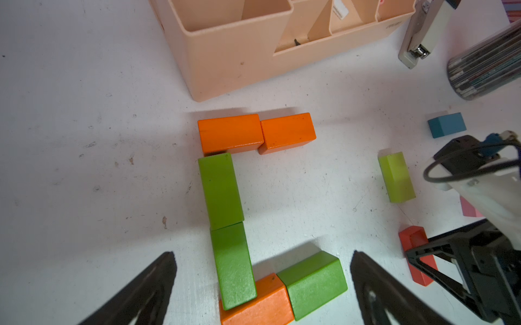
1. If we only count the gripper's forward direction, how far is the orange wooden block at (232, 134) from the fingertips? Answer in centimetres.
9.9cm
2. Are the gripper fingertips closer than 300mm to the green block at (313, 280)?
yes
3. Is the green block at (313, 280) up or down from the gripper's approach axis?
down
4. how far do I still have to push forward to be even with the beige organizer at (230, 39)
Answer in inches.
3.5in
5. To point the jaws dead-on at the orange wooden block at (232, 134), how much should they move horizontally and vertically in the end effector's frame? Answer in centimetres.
2.7cm left / 3.1cm up
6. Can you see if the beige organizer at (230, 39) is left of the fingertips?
yes
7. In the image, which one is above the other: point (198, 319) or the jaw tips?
the jaw tips
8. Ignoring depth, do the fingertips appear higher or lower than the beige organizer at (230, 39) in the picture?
lower
